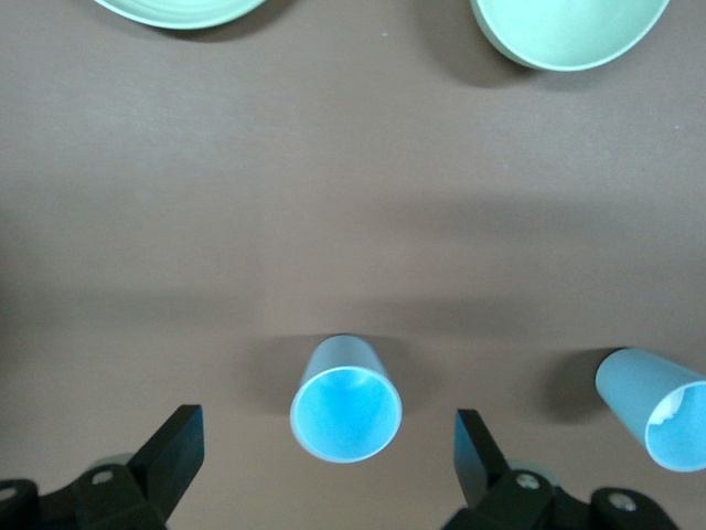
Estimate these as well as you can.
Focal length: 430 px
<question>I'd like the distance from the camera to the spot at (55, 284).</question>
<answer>35.3cm</answer>
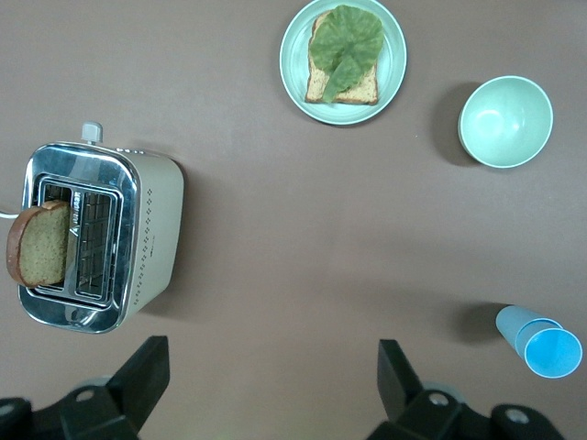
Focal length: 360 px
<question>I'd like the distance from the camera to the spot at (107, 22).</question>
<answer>59.0cm</answer>
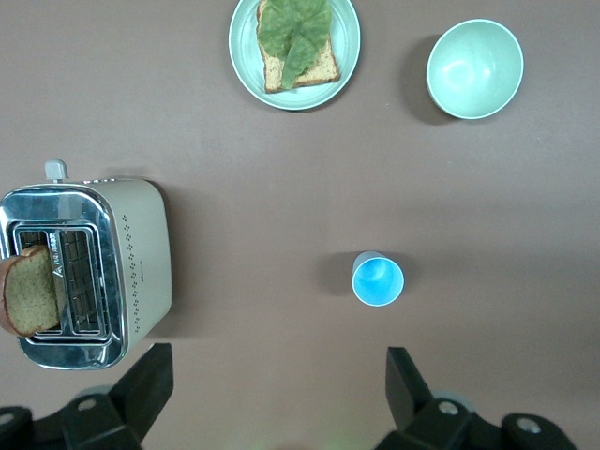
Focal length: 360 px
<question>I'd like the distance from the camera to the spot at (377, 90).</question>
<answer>57.5cm</answer>
